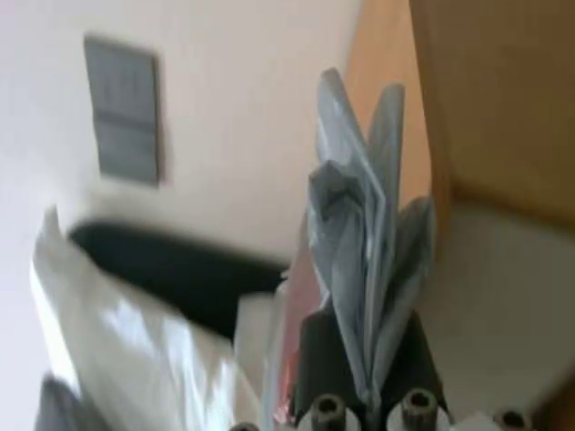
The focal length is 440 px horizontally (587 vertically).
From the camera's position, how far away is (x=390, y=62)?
0.331 metres

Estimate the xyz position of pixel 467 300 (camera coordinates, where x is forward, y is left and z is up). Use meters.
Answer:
(0.269, -0.113, -0.040)

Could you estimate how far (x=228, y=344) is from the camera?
2.326ft

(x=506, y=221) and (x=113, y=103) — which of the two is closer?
(x=506, y=221)

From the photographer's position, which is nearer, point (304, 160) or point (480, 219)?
point (480, 219)

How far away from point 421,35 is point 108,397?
599 mm

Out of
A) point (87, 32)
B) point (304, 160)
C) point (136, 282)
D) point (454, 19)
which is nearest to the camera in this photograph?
point (454, 19)

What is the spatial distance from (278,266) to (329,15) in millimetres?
351

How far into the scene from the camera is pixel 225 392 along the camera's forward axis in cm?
60.9

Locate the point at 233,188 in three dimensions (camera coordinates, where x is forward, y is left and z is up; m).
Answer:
(0.690, 0.081, 0.030)

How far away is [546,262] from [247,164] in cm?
47.1

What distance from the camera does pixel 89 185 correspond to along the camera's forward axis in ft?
2.332

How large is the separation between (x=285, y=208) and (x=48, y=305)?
37.0cm

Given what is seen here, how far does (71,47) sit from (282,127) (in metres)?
0.273

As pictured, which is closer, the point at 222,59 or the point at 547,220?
the point at 547,220

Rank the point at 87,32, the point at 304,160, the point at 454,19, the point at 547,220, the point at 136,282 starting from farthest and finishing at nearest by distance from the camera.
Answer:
the point at 136,282 → the point at 304,160 → the point at 87,32 → the point at 454,19 → the point at 547,220

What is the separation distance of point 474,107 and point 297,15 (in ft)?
1.047

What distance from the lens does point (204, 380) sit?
2.140 ft

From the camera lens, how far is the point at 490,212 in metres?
0.227

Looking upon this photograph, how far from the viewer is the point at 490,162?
231 mm

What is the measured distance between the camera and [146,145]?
0.655 meters

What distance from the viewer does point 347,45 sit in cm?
54.2

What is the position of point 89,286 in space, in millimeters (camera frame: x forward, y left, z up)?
(712, 308, -85)
